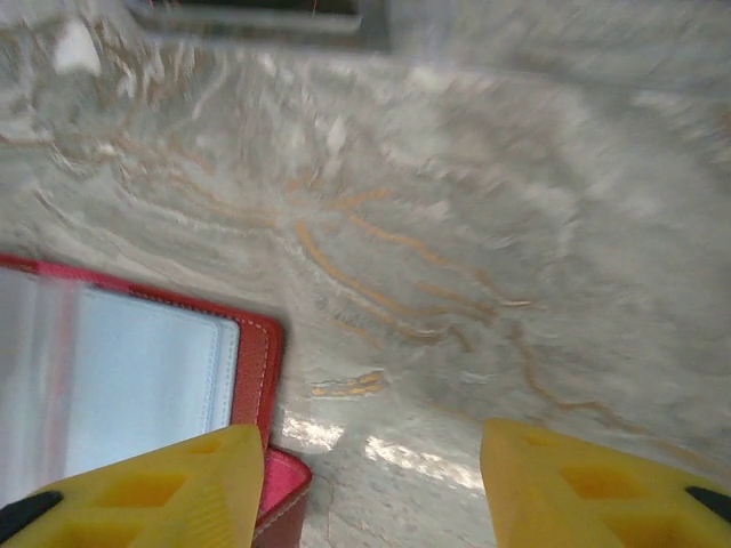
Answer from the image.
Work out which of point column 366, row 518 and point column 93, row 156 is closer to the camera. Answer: point column 366, row 518
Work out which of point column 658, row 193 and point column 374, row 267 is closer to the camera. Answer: point column 658, row 193
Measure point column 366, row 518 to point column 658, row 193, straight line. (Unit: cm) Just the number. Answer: 11.6
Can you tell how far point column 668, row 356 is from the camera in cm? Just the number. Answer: 10.3
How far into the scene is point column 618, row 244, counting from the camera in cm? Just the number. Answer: 10.5
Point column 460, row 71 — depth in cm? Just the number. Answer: 11.4
